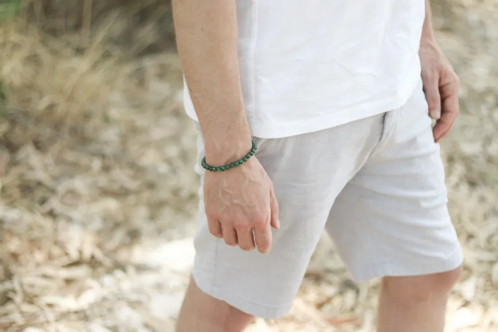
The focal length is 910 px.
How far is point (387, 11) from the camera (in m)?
1.083
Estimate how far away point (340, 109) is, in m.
1.085
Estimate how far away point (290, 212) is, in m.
1.142
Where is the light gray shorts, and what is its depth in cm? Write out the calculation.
Location: (344, 202)
Opposite edges: (197, 281), (440, 160)
Size in pixels = sqrt((440 - 197)^2 + (281 - 160)^2) = 271 px
True size ≈ 36.0 cm
Depth = focal length * true size / size in pixels = 910 * 36.0 / 271 = 120.9 cm
